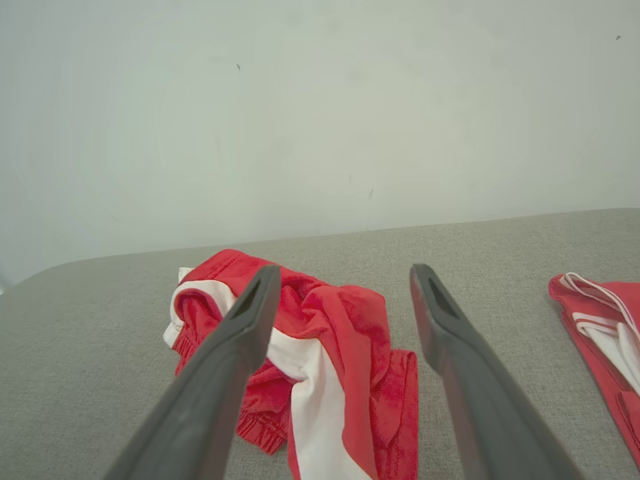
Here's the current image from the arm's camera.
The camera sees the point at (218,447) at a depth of 65 millimetres.
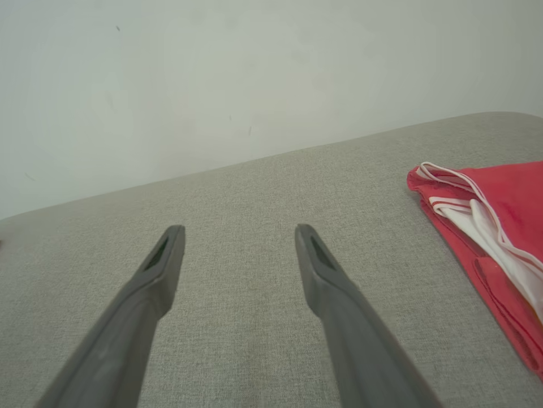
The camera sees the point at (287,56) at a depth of 487 millimetres.
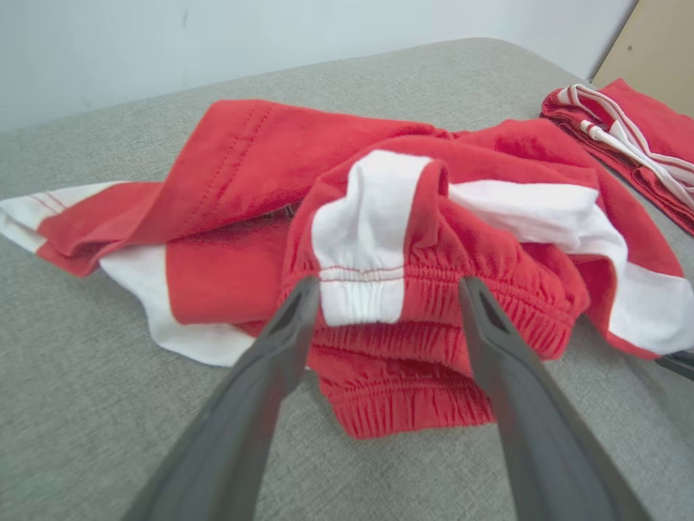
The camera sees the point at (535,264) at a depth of 109 millimetres.
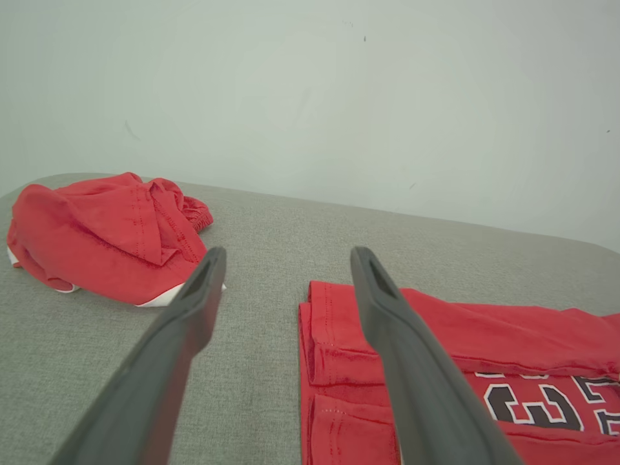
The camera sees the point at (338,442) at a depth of 186 millimetres.
